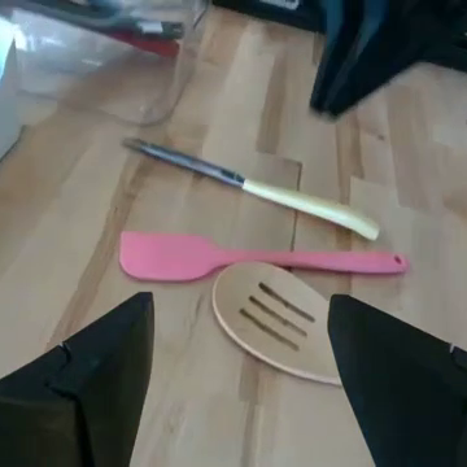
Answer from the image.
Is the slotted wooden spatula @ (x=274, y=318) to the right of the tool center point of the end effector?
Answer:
Yes
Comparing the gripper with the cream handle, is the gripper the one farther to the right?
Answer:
No
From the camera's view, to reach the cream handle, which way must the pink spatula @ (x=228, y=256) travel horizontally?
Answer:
Right
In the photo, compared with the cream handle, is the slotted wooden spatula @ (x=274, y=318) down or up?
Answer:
Down
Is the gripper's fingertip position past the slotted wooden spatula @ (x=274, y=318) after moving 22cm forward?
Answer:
Yes
